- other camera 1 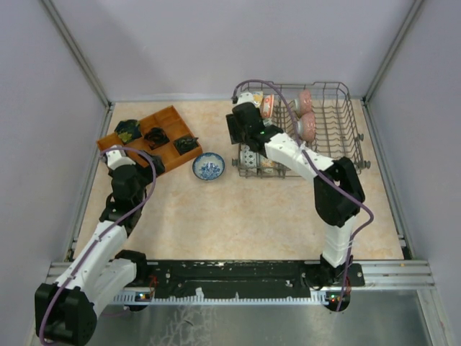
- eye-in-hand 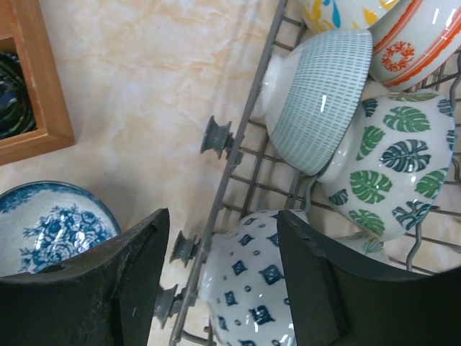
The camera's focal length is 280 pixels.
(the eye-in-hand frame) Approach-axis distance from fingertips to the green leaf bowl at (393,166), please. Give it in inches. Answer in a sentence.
The axial distance from the jaws to the green leaf bowl at (393,166) is 1.4 inches.
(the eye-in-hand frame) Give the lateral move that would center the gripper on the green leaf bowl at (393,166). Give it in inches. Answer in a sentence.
The left/right gap between the gripper fingers and the green leaf bowl at (393,166) measures 4.1 inches right.
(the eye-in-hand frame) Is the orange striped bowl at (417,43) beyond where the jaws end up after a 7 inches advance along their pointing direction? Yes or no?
no
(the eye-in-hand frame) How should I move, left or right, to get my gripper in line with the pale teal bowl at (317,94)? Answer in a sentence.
Relative to the gripper, the pale teal bowl at (317,94) is on the right.
